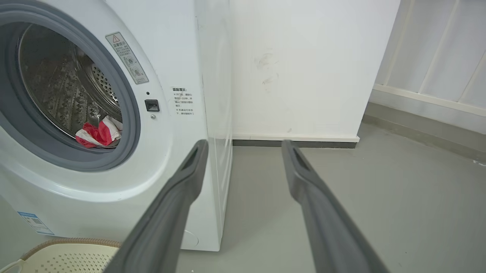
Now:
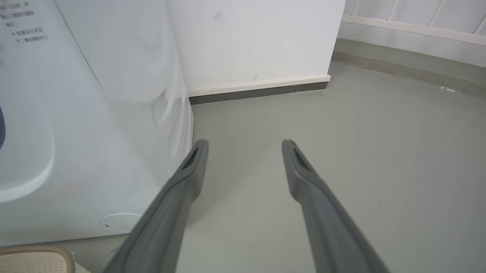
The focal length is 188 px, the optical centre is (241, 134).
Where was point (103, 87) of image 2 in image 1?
[208, 139]
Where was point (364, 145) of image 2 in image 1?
[388, 207]
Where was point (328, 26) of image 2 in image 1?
[358, 97]
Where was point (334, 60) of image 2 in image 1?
[364, 122]
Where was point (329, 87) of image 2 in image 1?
[357, 148]
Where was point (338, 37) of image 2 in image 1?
[370, 101]
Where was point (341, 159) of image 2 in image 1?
[364, 218]
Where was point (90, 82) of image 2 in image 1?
[203, 137]
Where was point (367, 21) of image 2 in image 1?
[398, 91]
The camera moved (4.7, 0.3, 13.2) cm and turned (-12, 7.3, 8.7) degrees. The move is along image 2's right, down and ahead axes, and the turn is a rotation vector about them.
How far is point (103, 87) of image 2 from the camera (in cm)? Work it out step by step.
Same point in image 1: (208, 139)
Lens distortion: small
With the camera's turn undone = (208, 139) rotated by (12, -7.3, -8.7) degrees = (180, 106)
Shift in x = 180 - 103 = 77 px
Pixels from centre = 180 - 241 = -61 px
Depth = (focal length * move right - pixels from centre * move ahead) / shift = (188 * 4.7 - (-61) * 13.2) / 77 = (883.6 - (-805.2)) / 77 = 1688.8 / 77 = 21.9 cm
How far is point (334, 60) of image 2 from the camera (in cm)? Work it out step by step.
Same point in image 1: (364, 122)
Lens distortion: small
With the camera's turn undone = (364, 122) rotated by (12, -7.3, -8.7) degrees = (331, 67)
Shift in y = 67 - 60 = 7 px, too small to triangulate
Estimated depth ~ 124.8 cm
